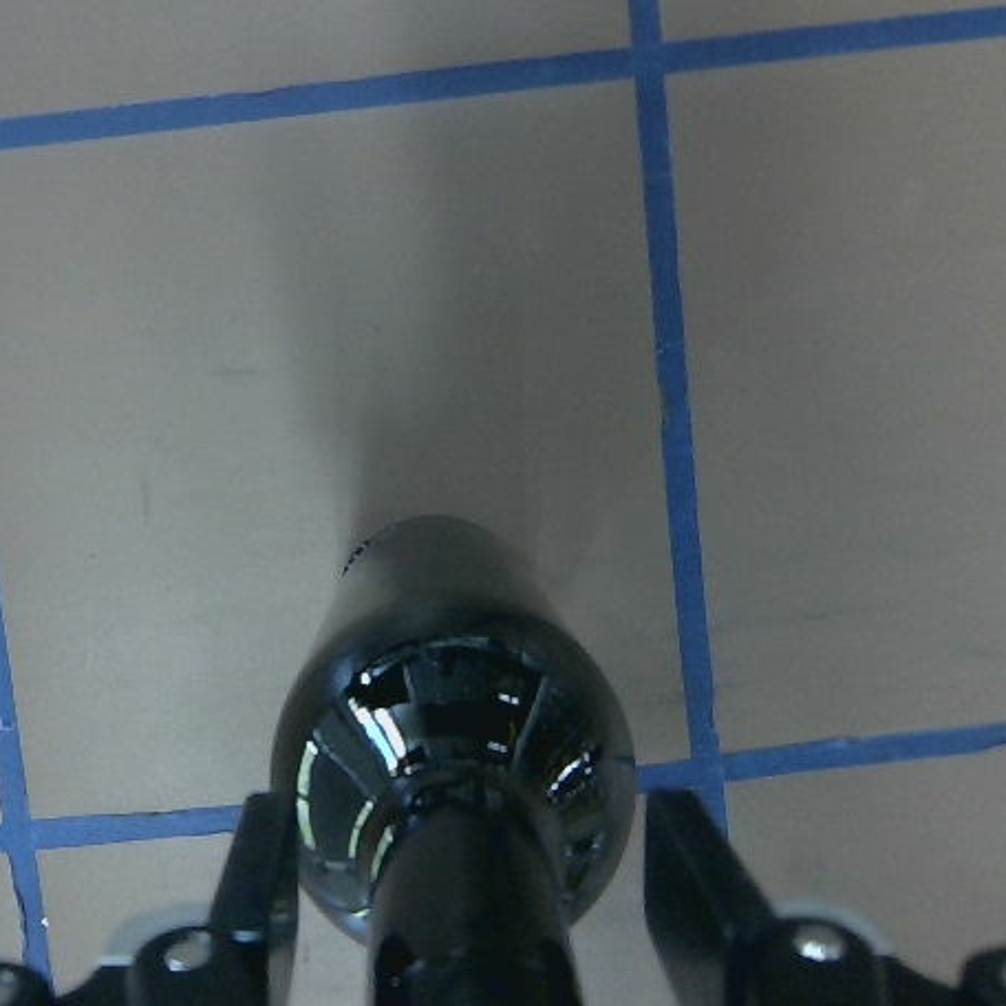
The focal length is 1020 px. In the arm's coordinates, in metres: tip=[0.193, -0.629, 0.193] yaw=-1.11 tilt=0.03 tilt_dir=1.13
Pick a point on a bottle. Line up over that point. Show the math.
Bottle: pixel (448, 762)
Spot straight below the gripper: (468, 846)
Offset right in the picture: about -0.002 m
Offset up in the picture: about 0.004 m
Picture right, in the arm's axes = (cos(yaw), sin(yaw)) = (cos(-1.11), sin(-1.11)) = (0.445, -0.896)
Picture up, in the arm's axes = (-sin(yaw), cos(yaw)) = (0.896, 0.445)
Move = offset right * picture right + offset up * picture up = -0.002 * (0.445, -0.896) + 0.004 * (0.896, 0.445) = (0.003, 0.004) m
Goal = tip + move = (0.193, -0.629) + (0.003, 0.004) = (0.196, -0.625) m
Length of the move = sqrt(0.003^2 + 0.004^2) = 0.005 m
Lined up to begin with (within 0.02 m)? 0.005 < 0.02, so yes
